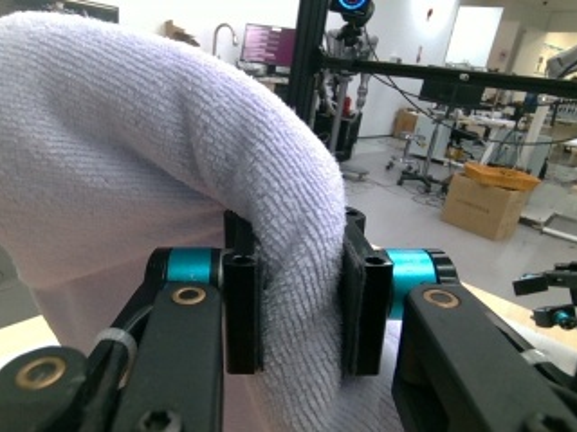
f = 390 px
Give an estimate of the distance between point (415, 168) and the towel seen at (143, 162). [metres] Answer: Approximately 4.53 meters.
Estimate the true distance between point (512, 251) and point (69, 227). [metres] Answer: 3.03 meters
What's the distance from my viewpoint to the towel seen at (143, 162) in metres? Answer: The camera is 0.09 meters from the towel seen at (143, 162).
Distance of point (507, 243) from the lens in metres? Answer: Estimated at 2.81 meters.
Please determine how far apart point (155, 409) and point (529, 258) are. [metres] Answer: ~2.99 meters
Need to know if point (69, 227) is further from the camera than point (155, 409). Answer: yes
